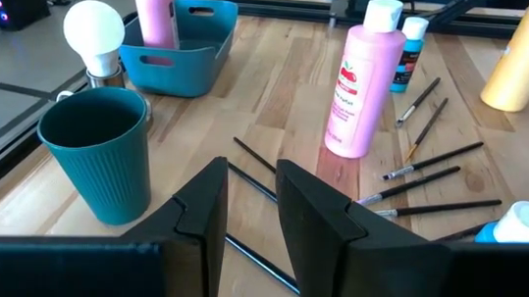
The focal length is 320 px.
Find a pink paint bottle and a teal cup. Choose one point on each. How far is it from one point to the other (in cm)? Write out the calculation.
Pink paint bottle: pixel (374, 45), depth ≈ 26.9 cm
Teal cup: pixel (92, 125), depth ≈ 28.5 cm
Offset in the image plane ≈ 25.6 cm
Depth offset = 28.5 − 26.9 = 1.6 cm
Distance = √(offset in the image plane² + depth offset²) = √(25.6² + 1.6²) = 25.6 cm
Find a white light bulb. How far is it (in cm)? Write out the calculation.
Pixel: (92, 21)
Edge pixels: (76, 51), (121, 19)
Apparent span = √((121 − 76)² + (51 − 19)²) = 55 px
Real span ≈ 5.5 cm
Distance = focal length × real span ÷ apparent span = 320 × 5.5 ÷ 55 = 32.0 cm
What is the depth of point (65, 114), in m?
0.263
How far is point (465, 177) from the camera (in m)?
0.322
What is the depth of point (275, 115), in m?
0.415
